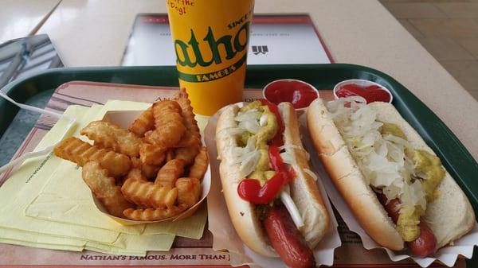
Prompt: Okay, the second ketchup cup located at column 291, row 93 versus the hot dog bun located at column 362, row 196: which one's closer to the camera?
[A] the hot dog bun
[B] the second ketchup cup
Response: A

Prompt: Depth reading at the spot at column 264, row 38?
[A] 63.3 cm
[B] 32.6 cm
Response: A

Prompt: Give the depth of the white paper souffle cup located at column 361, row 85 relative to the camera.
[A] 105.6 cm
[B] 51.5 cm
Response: B

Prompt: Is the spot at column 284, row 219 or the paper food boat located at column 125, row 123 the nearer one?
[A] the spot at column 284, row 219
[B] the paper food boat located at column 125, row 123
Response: A

